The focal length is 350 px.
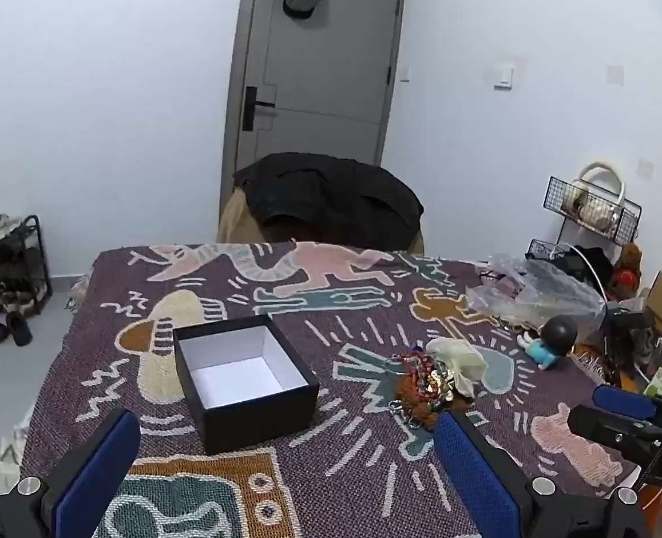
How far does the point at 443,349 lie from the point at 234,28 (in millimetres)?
1727

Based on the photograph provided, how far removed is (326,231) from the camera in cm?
86.8

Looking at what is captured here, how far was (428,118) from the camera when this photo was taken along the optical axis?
1.551 m

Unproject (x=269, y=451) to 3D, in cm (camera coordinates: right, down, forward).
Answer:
(-5.0, 15.8, 27.3)

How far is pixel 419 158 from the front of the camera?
1.645 m

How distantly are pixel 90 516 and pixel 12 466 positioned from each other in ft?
1.970

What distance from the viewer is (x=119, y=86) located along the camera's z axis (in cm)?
130.9

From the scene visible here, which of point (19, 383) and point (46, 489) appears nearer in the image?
point (46, 489)

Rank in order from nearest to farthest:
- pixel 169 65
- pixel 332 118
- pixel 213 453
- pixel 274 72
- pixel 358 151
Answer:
pixel 213 453 < pixel 169 65 < pixel 274 72 < pixel 332 118 < pixel 358 151

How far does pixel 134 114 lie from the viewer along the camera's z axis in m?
1.400

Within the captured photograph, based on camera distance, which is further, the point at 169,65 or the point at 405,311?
the point at 169,65

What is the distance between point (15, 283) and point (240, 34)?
1.697m

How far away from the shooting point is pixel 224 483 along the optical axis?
230 millimetres

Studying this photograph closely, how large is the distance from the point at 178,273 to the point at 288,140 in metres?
1.399

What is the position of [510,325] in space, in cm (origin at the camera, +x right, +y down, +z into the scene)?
(33.1, 9.3, 57.9)

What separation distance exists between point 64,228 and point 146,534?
6.099ft

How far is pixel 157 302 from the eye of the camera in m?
0.449

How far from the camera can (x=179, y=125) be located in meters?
1.518

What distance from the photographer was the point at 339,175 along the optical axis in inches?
34.79

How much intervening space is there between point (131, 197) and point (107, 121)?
1.405 ft

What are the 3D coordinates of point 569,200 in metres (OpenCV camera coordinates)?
(0.667, -0.207, 0.807)

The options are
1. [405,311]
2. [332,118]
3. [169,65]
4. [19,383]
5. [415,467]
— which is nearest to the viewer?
[415,467]

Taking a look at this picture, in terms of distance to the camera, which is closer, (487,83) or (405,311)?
(405,311)
